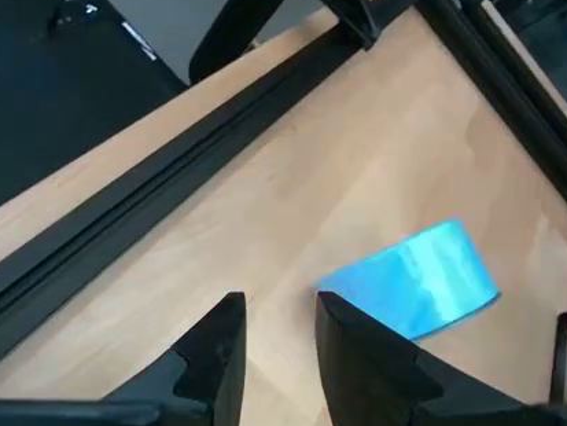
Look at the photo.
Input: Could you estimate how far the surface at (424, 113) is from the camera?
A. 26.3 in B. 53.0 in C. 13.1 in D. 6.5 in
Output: C. 13.1 in
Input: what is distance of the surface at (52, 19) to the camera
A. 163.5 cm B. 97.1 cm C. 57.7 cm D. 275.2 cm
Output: C. 57.7 cm
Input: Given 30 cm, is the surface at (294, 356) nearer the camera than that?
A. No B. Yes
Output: B. Yes
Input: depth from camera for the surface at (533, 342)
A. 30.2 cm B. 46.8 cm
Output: A. 30.2 cm
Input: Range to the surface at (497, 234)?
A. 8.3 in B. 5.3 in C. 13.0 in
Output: C. 13.0 in
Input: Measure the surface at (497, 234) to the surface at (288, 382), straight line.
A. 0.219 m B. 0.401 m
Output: A. 0.219 m
